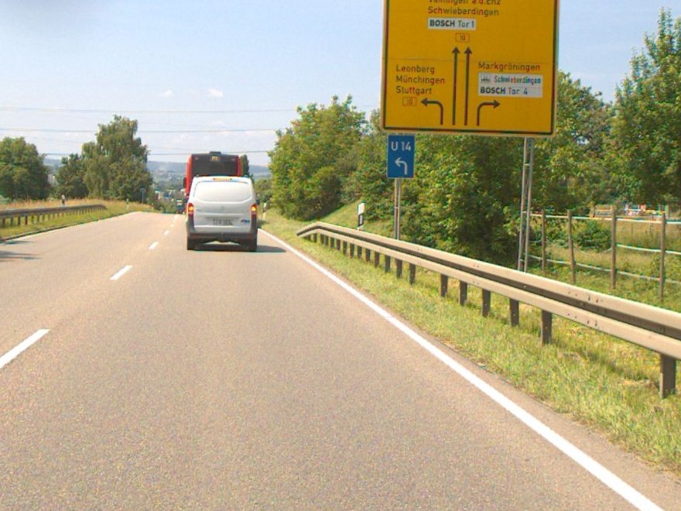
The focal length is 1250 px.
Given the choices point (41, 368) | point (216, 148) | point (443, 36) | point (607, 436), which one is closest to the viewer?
point (607, 436)

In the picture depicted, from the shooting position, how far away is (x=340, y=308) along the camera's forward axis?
16660mm

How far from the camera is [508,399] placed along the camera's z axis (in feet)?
31.4

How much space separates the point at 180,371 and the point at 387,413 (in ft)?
7.99

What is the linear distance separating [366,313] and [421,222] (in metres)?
23.4

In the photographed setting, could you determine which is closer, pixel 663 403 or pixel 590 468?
pixel 590 468

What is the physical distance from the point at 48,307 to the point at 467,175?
2007 centimetres

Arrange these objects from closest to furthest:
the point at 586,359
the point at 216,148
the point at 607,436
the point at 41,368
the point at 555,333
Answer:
1. the point at 607,436
2. the point at 41,368
3. the point at 586,359
4. the point at 555,333
5. the point at 216,148

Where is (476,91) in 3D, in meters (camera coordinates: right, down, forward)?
(2.91, -3.36, 26.96)

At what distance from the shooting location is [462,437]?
319 inches

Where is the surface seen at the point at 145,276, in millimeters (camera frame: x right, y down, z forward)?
(-3427, 358, 21805)

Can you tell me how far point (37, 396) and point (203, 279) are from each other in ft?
39.4

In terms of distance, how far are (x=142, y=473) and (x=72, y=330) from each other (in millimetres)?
6911

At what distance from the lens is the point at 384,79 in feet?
88.2

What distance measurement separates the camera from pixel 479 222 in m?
36.6

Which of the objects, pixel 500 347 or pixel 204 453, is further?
pixel 500 347

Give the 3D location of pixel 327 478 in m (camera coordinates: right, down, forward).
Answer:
(-0.07, 1.13, 6.75)

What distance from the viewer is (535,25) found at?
2691cm

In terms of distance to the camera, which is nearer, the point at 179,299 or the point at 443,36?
the point at 179,299

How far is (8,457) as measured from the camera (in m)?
7.14

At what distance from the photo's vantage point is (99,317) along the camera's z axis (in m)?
15.0

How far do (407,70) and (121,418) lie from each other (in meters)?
19.4

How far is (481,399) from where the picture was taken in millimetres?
9518
